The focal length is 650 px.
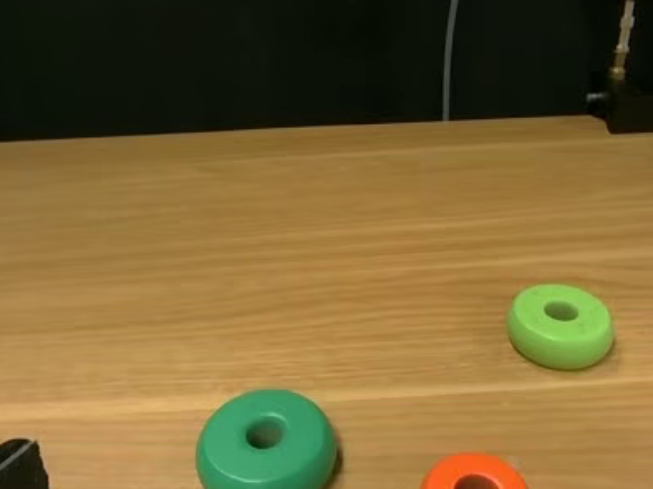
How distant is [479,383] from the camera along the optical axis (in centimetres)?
31.3

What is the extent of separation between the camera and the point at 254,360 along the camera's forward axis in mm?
336

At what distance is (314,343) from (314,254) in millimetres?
89

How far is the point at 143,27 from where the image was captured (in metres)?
0.670

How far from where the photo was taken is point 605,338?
31.3 cm

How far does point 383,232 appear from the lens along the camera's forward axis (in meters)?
0.440

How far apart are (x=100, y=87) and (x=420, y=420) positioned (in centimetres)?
55.8

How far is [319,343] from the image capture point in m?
0.345

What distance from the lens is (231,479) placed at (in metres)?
0.250

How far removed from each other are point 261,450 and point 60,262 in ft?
0.771

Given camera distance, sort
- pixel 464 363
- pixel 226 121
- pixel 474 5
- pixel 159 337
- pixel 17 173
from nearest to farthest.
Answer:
1. pixel 464 363
2. pixel 159 337
3. pixel 17 173
4. pixel 474 5
5. pixel 226 121

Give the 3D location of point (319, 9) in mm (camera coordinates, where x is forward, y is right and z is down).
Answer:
(661, -7, -241)

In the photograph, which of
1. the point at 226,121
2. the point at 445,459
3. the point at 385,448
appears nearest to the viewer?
the point at 445,459

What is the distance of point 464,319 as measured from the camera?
357mm

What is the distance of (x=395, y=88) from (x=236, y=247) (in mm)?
348

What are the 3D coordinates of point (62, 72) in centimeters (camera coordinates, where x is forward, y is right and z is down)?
(69.5, -28.2, -18.4)

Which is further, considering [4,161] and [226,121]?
[226,121]

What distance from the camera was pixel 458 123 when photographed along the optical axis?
0.604 m

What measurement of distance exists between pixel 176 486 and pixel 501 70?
569mm

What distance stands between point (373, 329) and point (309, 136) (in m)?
0.283

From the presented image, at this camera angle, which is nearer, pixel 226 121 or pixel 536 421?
pixel 536 421

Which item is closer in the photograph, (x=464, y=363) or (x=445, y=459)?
(x=445, y=459)

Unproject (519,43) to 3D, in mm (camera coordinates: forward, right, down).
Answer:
(678, 205, -213)
